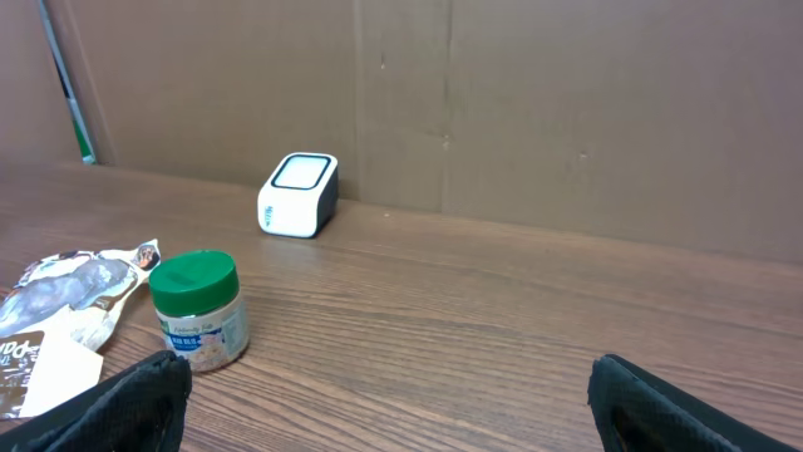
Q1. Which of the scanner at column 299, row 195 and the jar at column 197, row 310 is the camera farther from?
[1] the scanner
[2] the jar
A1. [1]

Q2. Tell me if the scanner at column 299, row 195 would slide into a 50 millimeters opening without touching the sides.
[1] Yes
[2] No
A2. [2]

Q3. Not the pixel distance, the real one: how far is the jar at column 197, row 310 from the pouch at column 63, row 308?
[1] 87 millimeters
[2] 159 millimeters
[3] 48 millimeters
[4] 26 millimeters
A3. [2]

